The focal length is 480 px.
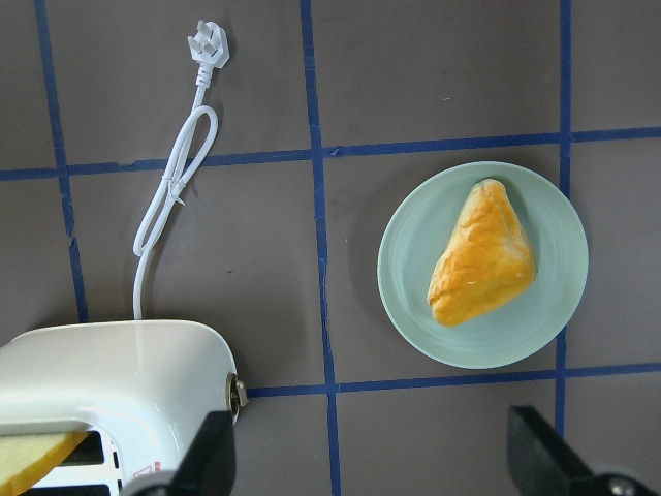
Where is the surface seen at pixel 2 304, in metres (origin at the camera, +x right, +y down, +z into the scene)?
(-0.339, 0.060, 0.481)

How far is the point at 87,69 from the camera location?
0.443 m

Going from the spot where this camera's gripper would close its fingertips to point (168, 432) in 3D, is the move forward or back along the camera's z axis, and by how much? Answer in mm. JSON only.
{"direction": "forward", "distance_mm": 176}

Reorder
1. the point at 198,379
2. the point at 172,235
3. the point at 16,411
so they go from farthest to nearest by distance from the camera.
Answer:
the point at 172,235
the point at 198,379
the point at 16,411

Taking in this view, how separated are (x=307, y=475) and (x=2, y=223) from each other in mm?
403

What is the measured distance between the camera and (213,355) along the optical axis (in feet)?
1.437

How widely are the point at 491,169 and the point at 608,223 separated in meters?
0.137

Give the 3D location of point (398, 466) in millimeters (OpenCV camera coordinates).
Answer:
(66, 237, 510)

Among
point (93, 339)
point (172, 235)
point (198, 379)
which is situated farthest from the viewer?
point (172, 235)

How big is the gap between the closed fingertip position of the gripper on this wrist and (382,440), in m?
0.378

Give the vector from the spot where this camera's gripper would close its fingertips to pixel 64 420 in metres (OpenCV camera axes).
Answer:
(-0.198, 0.061, 0.168)

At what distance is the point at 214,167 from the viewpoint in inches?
18.06

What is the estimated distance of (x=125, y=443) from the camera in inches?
13.00

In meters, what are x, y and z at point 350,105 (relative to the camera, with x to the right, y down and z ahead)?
(0.013, -0.131, 0.449)

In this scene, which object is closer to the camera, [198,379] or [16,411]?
[16,411]

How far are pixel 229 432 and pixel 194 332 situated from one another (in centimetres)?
33.2

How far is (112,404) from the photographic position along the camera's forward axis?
329 millimetres

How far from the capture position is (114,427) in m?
0.328

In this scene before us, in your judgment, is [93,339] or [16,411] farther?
[93,339]

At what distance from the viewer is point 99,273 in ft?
1.563

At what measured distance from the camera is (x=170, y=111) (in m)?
0.450

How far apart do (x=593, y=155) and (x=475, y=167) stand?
120 mm

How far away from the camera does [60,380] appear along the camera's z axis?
348 millimetres

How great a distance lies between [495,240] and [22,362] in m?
0.411

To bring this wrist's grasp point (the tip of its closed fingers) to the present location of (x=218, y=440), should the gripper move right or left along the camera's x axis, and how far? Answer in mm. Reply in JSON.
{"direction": "left", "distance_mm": 43}

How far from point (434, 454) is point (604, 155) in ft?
1.144

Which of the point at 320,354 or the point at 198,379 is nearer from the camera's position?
the point at 198,379
